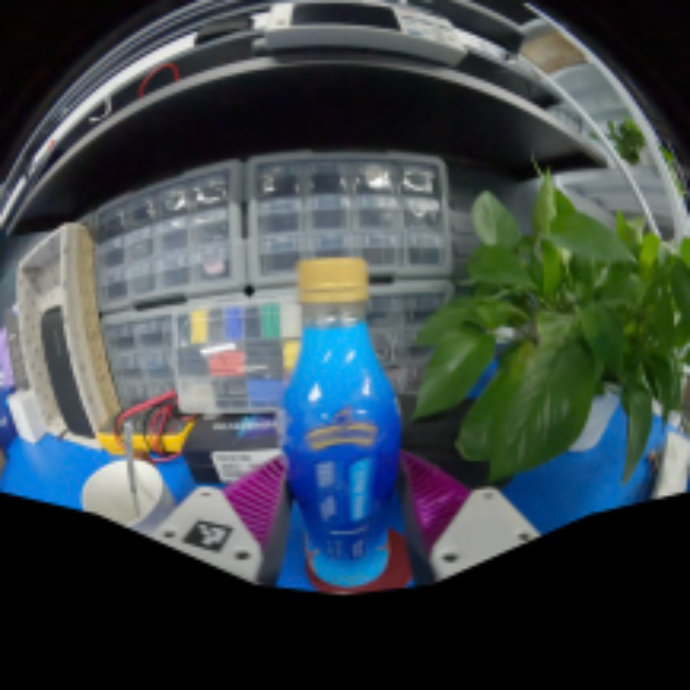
[request] Tell me the distance from the viewpoint to the spot at pixel [284, 236]. Give it in cm. Just the number.
[reply] 33.1
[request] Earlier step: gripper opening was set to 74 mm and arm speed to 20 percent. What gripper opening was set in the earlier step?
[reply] The gripper opening was set to 74 mm.
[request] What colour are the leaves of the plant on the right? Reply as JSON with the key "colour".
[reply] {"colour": "green"}
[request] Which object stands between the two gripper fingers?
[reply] A bottle
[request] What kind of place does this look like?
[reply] A cluttered workbench with storage drawers
